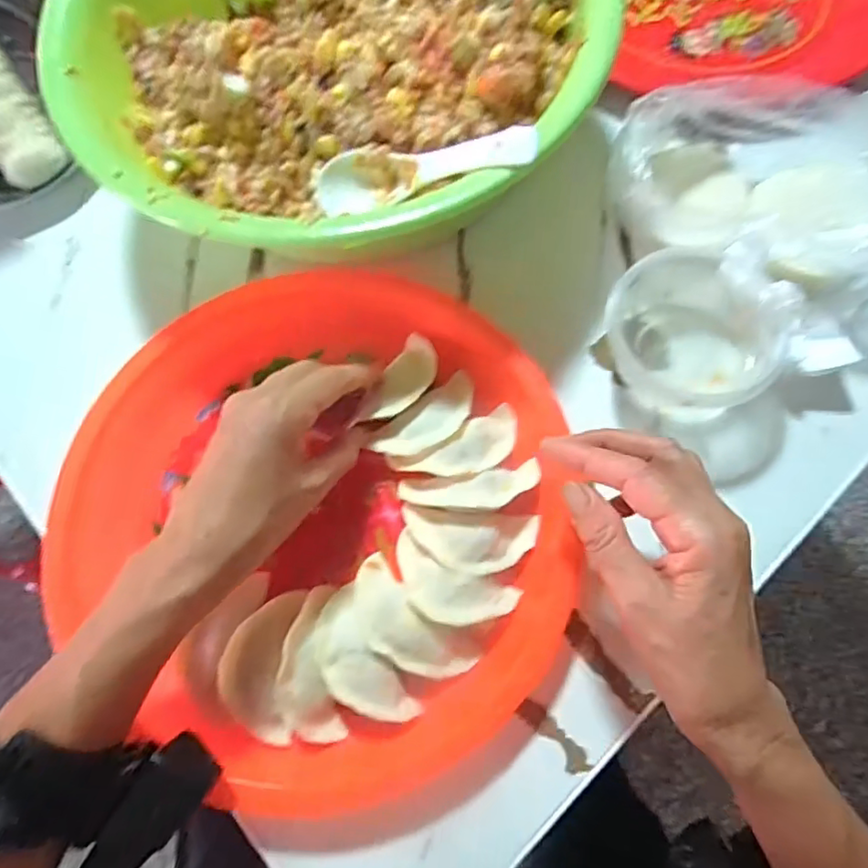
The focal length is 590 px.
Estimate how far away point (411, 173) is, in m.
0.32
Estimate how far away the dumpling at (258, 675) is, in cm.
31.1
